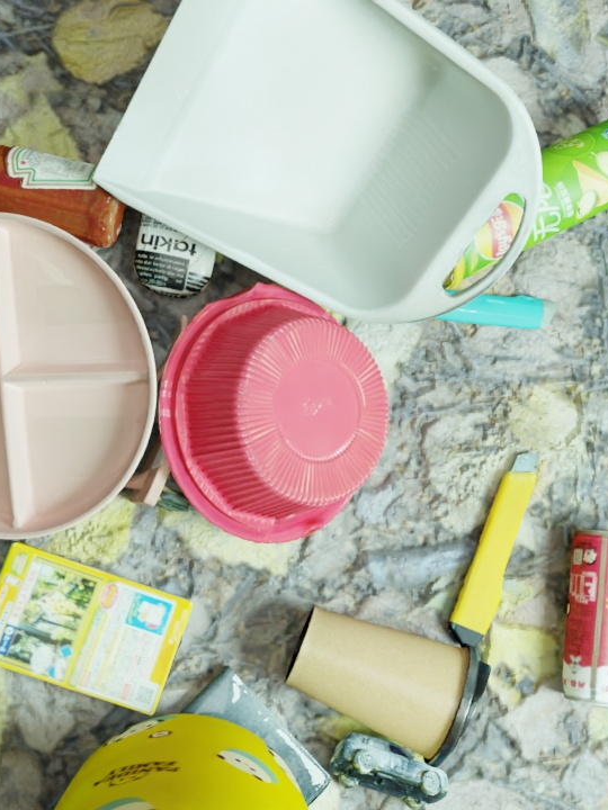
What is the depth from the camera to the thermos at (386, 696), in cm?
76.4
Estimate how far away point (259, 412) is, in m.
0.717
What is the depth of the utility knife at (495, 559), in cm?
82.5
